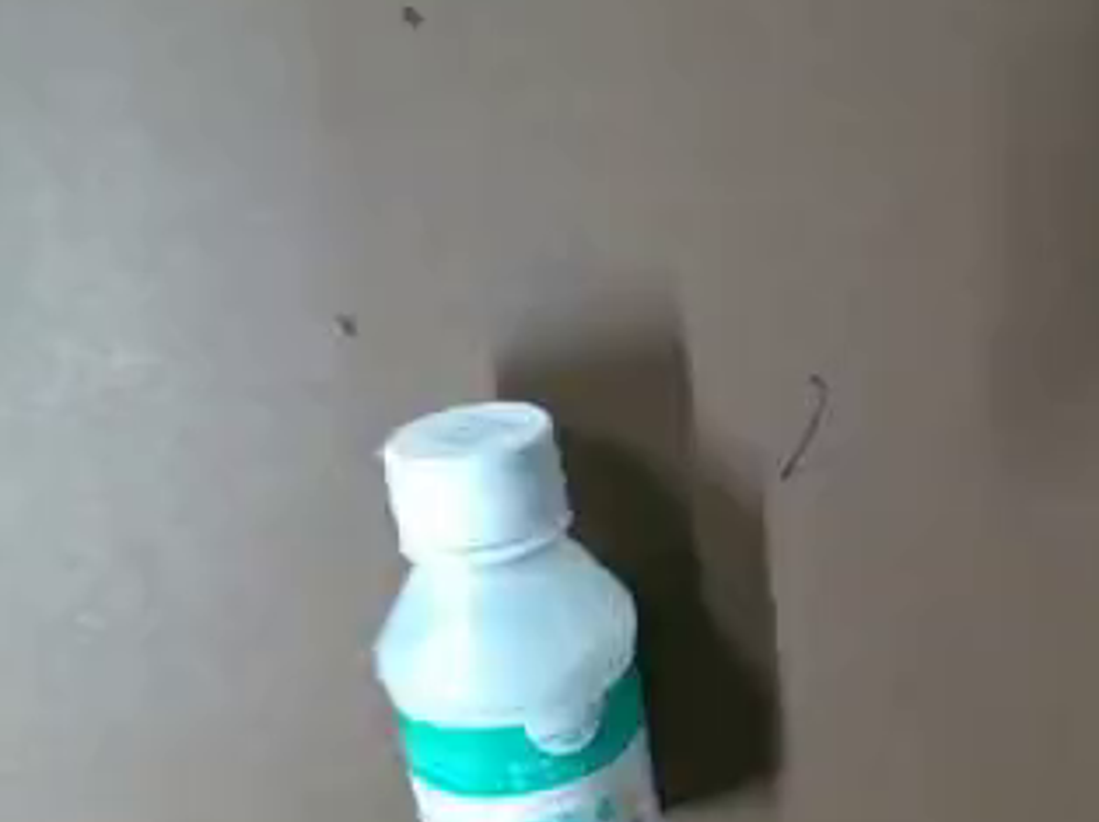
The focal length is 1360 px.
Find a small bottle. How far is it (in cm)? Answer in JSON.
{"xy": [509, 638], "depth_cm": 22.6}
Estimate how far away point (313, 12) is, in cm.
22.6
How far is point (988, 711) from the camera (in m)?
0.27
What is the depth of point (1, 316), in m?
0.25
